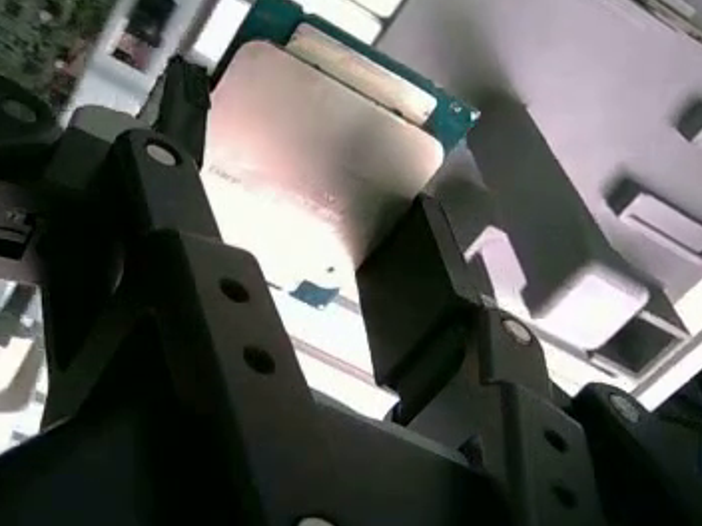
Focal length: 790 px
**From where the camera stands, is the point at 489,307 or the point at 340,252 closer?**
The point at 489,307

**Does the point at 140,162 lie farther from the camera than the point at 583,6? Write 1 for yes and 0 for no.**
0

**Calculate the distance from the point at 649,383 to the point at 140,162.**
44.2 centimetres

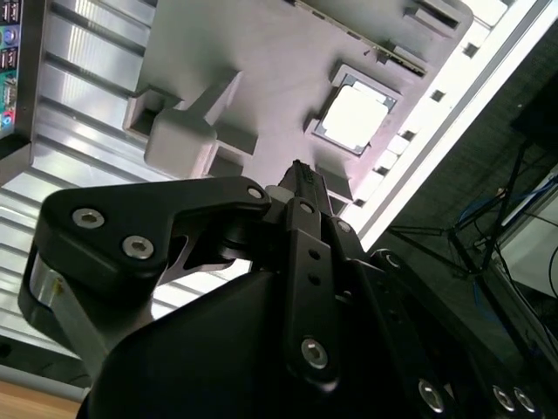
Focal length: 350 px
**From where the camera stands, is the point at 540,352 or the point at 44,323 closer?**
The point at 44,323

**Does the point at 383,245 lie farther from the camera than the point at 270,58? Write 1 for yes and 0 for no.**
1

**Calculate the distance from the point at 44,323 to the point at 383,245.**
141.2 centimetres

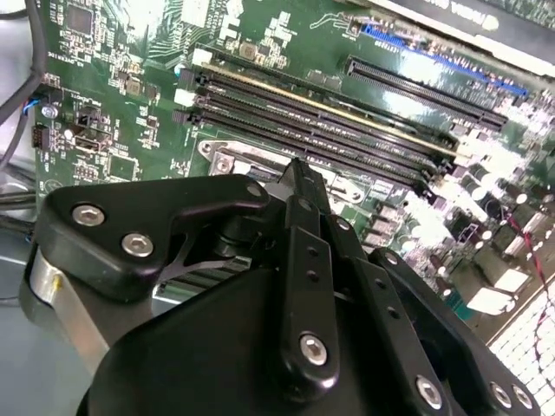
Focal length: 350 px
**From where the camera stands, is the point at 130,321 or the point at 114,141 closer?**
The point at 130,321

**Does the point at 57,282 lie farther from the camera than the point at 98,73? Write 1 for yes and 0 for no.**
0

**Calculate the distance from the point at 98,73 to the point at 130,321.**
15.9 centimetres

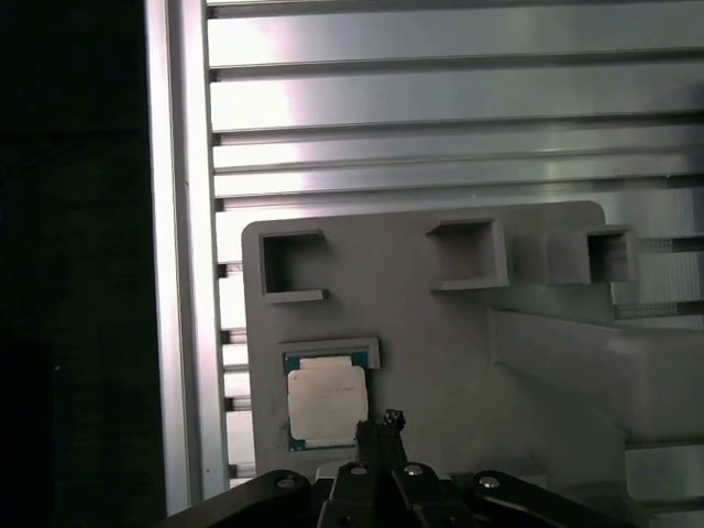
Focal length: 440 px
**From where the camera stands, is the point at 474,424 or the point at 114,310 closer?**
The point at 474,424

**Does the point at 473,404 lie farther from the camera than the point at 125,400? Write 1 for yes and 0 for no.**
0

**Calculate the distance from the point at 114,310 to the point at 474,424.**
106.8 centimetres

